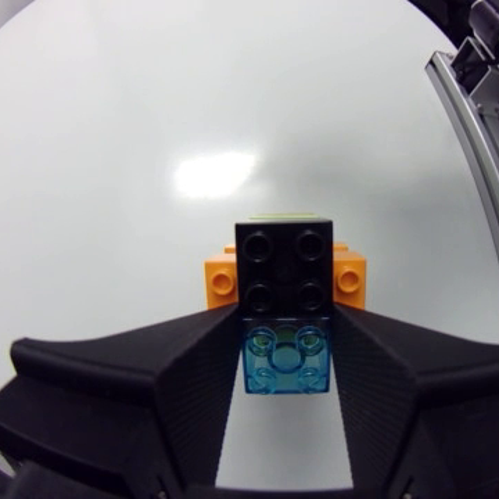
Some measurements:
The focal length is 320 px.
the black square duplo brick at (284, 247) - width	3.2 cm
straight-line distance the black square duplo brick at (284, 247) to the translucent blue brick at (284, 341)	3.3 cm
